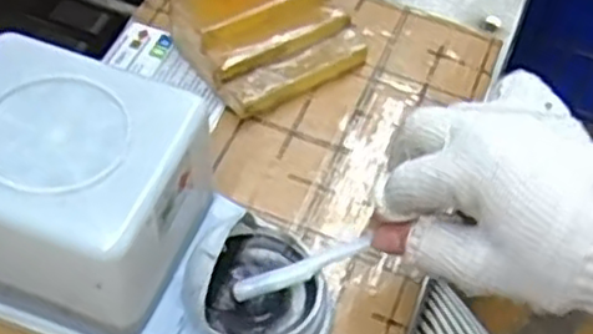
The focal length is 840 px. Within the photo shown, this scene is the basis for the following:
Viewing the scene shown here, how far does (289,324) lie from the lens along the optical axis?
1.323 ft

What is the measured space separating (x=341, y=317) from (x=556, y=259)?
13.8 cm

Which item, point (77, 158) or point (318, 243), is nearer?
point (77, 158)

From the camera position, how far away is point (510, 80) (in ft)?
1.295

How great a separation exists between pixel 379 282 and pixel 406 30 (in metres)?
0.199

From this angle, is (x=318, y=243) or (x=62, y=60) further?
(x=318, y=243)

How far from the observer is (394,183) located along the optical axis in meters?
0.381

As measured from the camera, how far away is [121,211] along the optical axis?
1.128 feet

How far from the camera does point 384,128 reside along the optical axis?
20.47 inches

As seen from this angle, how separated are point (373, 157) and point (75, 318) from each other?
0.203 meters

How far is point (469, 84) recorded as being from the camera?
55.4cm

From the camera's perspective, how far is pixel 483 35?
588mm

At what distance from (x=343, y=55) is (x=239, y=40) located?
0.066 metres

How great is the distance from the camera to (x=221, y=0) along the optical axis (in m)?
0.524

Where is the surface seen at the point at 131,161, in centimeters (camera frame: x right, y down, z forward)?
(-7.1, -0.2, 36.1)

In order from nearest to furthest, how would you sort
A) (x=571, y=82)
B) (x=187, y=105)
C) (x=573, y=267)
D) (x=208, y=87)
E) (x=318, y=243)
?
(x=573, y=267) → (x=187, y=105) → (x=318, y=243) → (x=208, y=87) → (x=571, y=82)

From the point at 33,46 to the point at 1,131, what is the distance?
0.172 feet

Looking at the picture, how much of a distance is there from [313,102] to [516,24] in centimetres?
17.7

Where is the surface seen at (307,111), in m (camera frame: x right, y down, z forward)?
(0.007, -0.034, 0.523)

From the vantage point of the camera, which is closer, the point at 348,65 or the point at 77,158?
the point at 77,158

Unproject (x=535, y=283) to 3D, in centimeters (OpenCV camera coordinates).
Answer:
(9.8, 4.8, 34.2)

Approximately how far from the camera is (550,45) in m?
1.531

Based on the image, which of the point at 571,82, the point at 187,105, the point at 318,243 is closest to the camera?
the point at 187,105
